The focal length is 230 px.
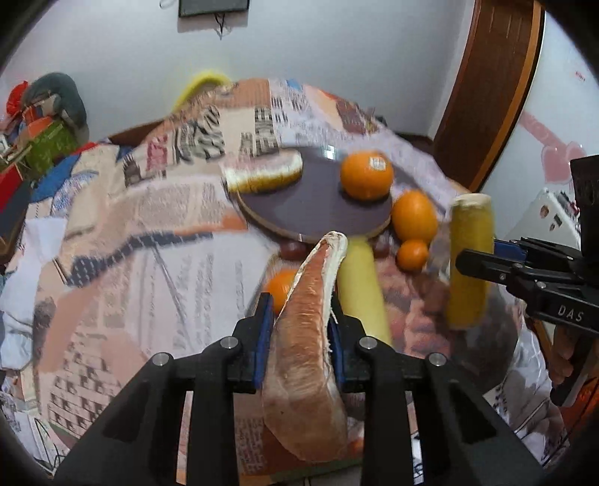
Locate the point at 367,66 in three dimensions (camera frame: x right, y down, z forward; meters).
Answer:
(0.495, -1.297, 1.296)

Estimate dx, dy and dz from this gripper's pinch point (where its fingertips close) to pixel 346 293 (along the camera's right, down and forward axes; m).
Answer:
(0.035, 0.004, 0.037)

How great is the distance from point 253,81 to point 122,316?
67.8cm

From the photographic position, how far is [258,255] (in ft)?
0.685

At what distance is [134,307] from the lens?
0.494 feet

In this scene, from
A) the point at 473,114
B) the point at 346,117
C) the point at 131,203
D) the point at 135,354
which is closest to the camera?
the point at 135,354

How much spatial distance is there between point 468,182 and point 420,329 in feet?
7.039

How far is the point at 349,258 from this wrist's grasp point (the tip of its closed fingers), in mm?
74

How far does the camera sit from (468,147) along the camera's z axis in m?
1.557

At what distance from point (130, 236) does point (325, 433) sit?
9.51 inches

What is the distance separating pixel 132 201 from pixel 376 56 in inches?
72.25

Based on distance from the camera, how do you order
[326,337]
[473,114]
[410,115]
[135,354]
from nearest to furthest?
[326,337] → [135,354] → [473,114] → [410,115]

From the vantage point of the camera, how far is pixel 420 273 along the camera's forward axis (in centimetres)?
21.4

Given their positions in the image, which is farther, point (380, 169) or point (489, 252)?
point (380, 169)

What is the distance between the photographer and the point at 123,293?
15.6 cm

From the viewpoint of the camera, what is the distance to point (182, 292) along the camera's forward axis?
0.165m

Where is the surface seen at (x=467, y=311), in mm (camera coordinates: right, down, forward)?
(131, 55, 139)

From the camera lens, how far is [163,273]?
0.171m

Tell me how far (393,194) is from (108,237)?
1.246 ft

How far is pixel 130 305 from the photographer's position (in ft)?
0.497

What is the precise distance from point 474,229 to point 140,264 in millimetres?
273

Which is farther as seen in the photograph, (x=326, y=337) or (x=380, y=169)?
(x=380, y=169)

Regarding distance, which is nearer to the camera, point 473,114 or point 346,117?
point 346,117

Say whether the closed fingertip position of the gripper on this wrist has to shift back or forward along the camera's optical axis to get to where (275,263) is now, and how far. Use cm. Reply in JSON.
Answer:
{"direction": "forward", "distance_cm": 7.6}

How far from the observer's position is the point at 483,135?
1.365 m

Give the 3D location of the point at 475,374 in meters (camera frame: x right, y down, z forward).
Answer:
(0.167, 0.127, 0.144)

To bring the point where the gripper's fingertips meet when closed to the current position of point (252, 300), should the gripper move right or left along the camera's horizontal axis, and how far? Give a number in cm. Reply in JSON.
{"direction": "left", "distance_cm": 3.8}
